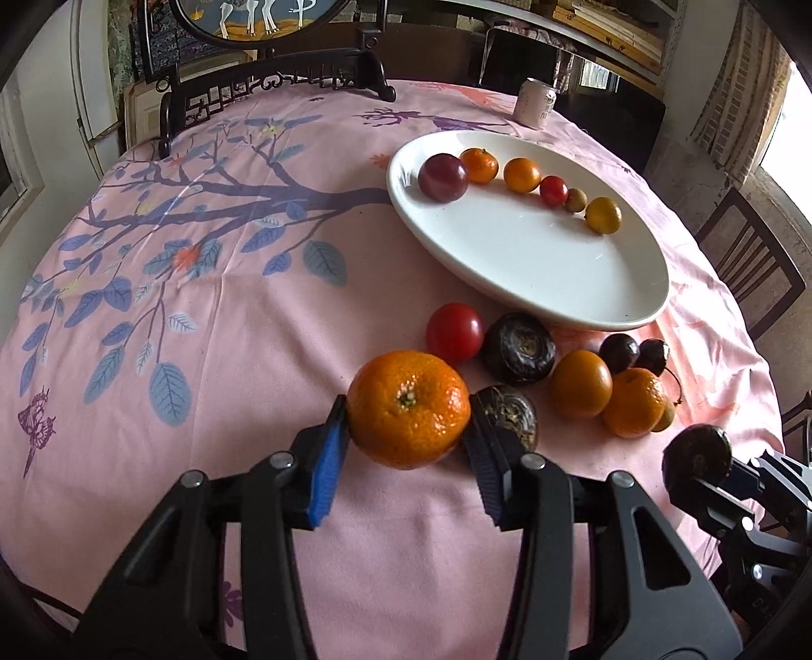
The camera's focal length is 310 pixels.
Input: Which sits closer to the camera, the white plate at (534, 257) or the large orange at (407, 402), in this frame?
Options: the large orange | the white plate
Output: the large orange
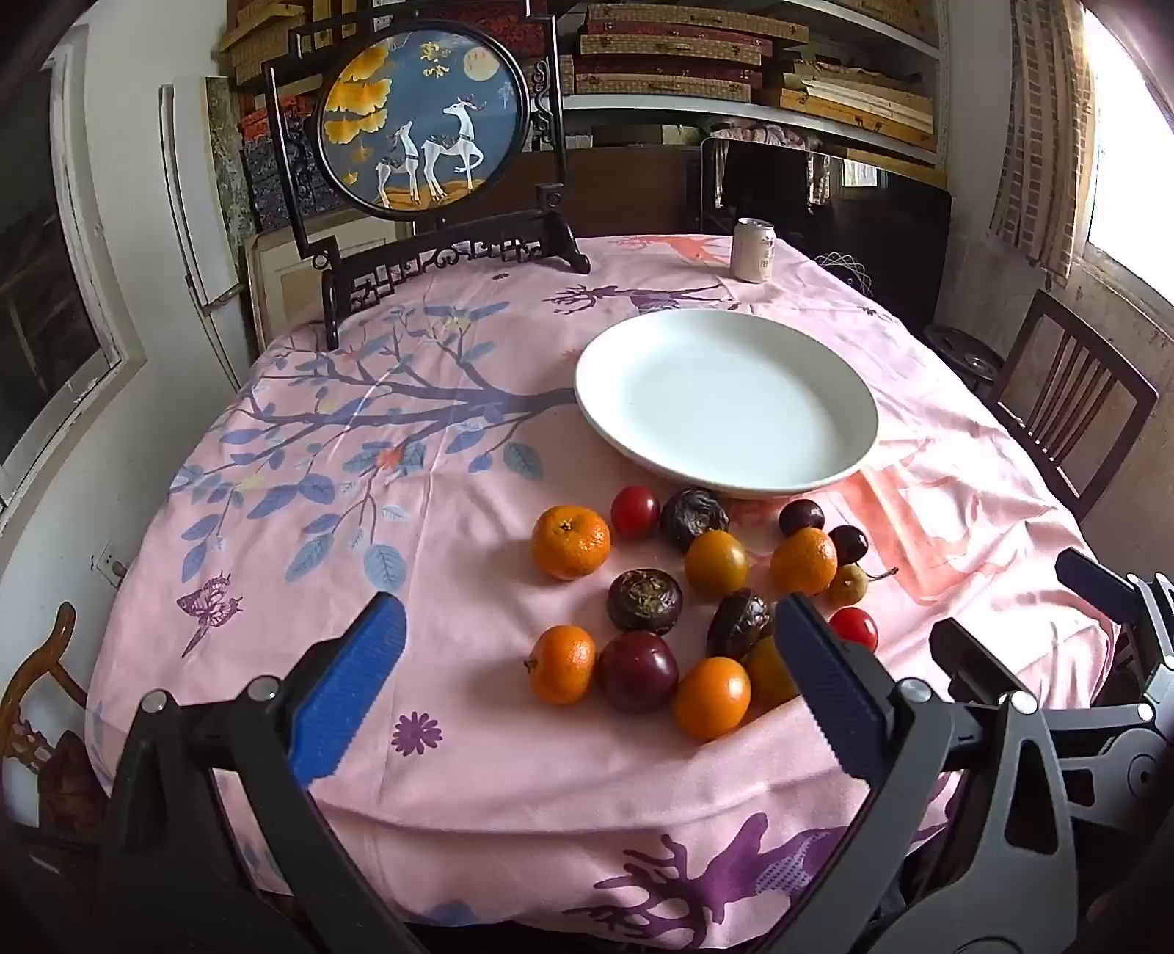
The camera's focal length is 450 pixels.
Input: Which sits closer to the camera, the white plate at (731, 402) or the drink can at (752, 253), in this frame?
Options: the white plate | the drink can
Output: the white plate
